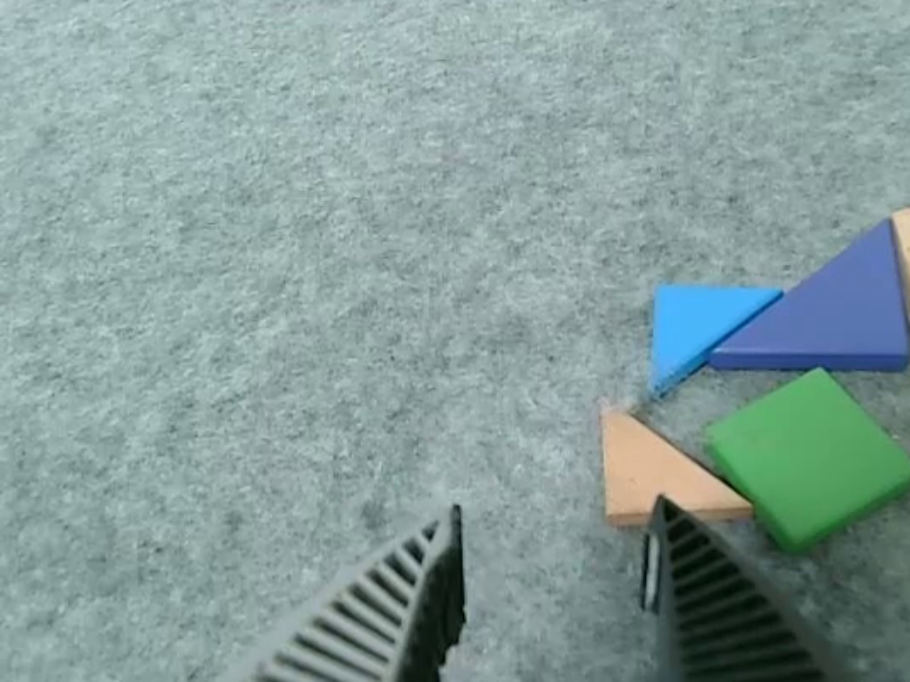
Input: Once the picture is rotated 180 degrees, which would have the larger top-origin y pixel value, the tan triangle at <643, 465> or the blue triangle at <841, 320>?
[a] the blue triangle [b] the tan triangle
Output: [a] the blue triangle
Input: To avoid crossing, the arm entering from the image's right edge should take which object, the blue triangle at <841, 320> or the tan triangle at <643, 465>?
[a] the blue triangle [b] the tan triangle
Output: [a] the blue triangle
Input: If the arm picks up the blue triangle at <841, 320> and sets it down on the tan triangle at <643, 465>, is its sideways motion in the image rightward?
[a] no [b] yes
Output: [a] no
